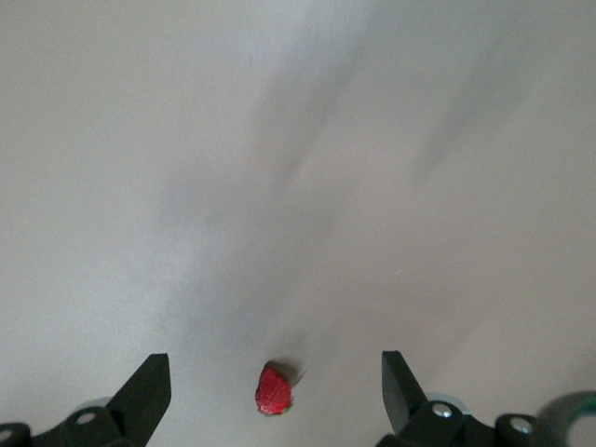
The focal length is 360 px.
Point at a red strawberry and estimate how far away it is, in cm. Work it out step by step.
Pixel: (274, 391)
Opposite edges: (268, 415), (279, 374)
Span in pixels = √((279 - 268)² + (415 - 374)²) = 42 px
True span ≈ 3.5 cm
Depth = focal length × true span / span in pixels = 360 × 3.5 / 42 = 30.0 cm
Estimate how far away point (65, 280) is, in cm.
26.9
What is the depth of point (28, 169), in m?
0.242
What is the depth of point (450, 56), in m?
0.233
